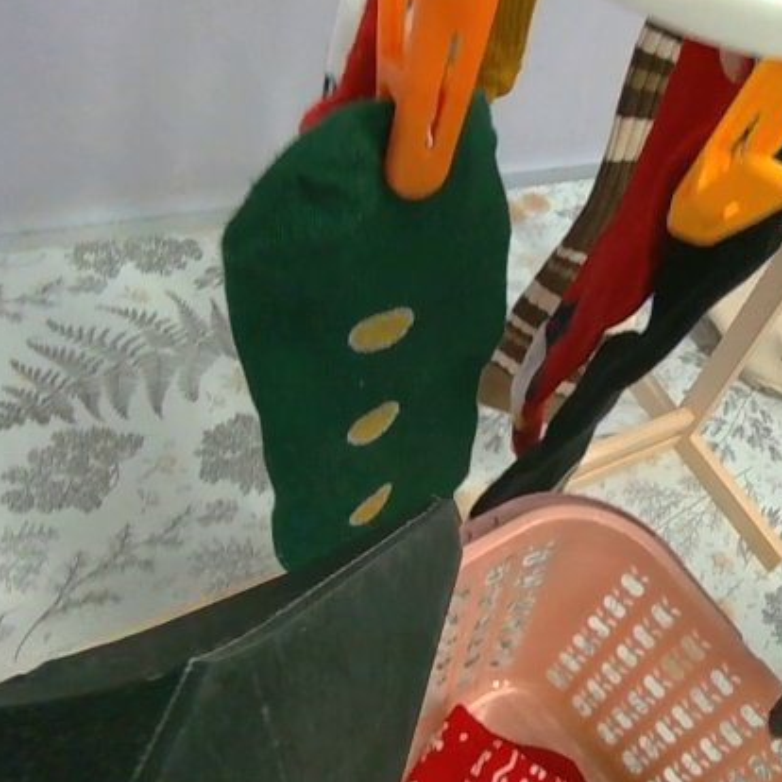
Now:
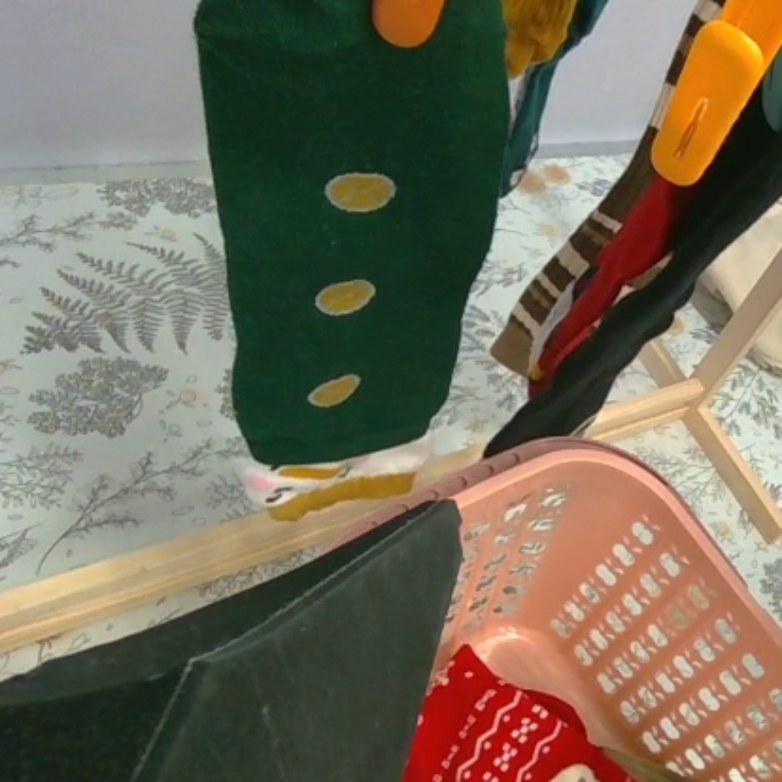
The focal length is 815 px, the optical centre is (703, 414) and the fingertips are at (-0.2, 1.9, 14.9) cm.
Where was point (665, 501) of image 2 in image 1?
[653, 553]
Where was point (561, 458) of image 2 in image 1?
[547, 515]
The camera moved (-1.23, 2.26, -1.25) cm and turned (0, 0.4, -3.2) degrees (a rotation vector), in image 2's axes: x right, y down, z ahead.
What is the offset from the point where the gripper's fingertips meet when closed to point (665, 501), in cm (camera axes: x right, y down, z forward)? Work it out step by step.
Match in image 1: (653, 553)
Lens distortion: small
With the camera's turn undone = (653, 553) rotated by (0, -0.4, 3.2) degrees = (640, 550)
Disparity in y = 550 - 501 = 49 px
Pixels from centre = 550 - 414 = 136 px
Depth = (focal length × move down - pixels from centre × move ahead) / disparity = (815 × 2.26 - 136 × (-1.25)) / 49 = (1841.9 - (-170)) / 49 = 2011.9 / 49 = 41.1 cm
Right of the camera = (x - centre x) × depth / focal length = (665 - 703) × 41.1 / 815 = -1.9 cm
Down from the camera = (y - centre y) × depth / focal length = (501 - 414) × 41.1 / 815 = 4.4 cm
From the fingertips = (right, down, depth) - fingertips = (-1.9, 4.4, 41.1) - (-0.2, 1.9, 14.9) = (-1.7, 2.5, 26.2) cm
Between the fingers? no
